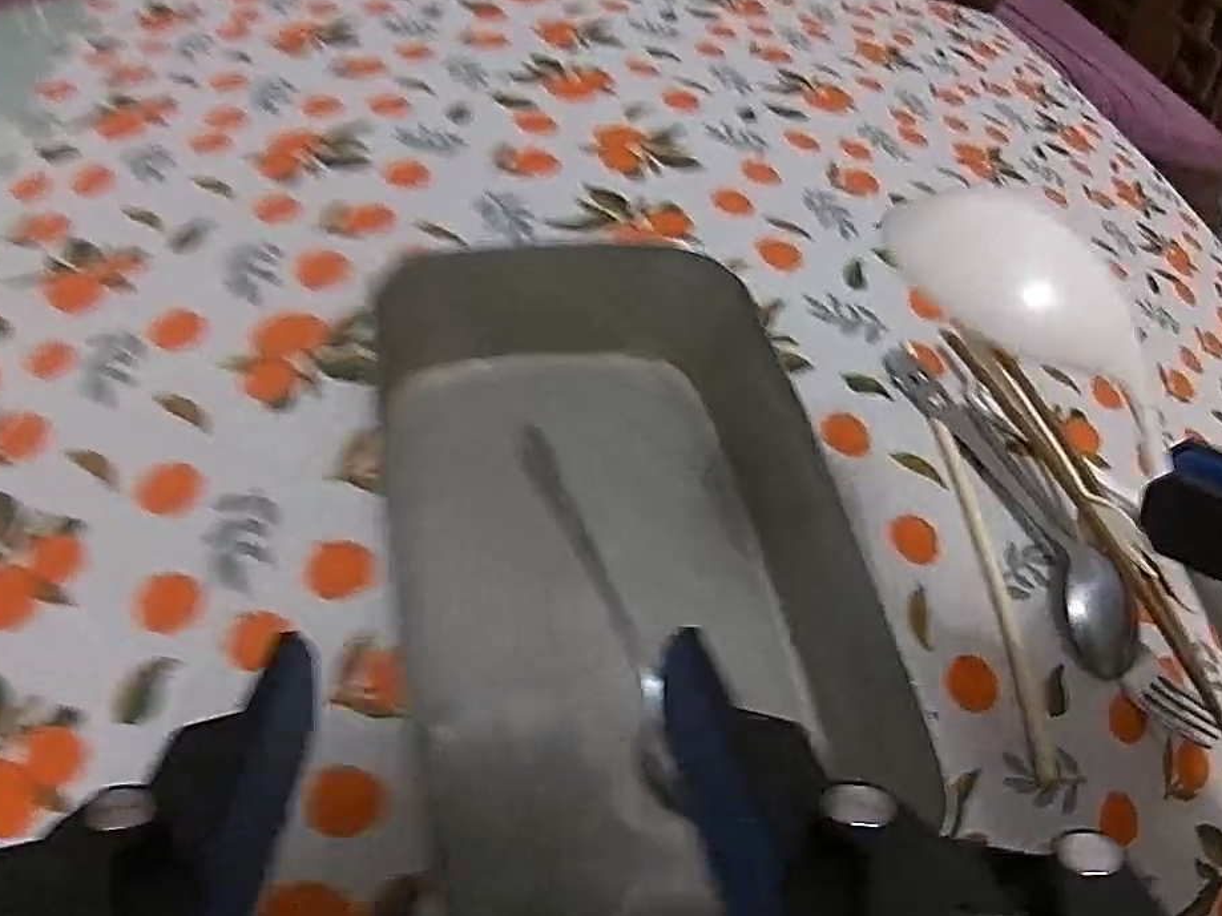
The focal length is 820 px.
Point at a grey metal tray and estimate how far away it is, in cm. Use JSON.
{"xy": [636, 359], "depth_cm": 30.0}
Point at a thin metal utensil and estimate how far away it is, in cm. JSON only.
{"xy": [540, 460], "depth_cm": 27.2}
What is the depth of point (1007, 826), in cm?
20.1
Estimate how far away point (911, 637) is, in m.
0.24
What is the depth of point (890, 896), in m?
0.06
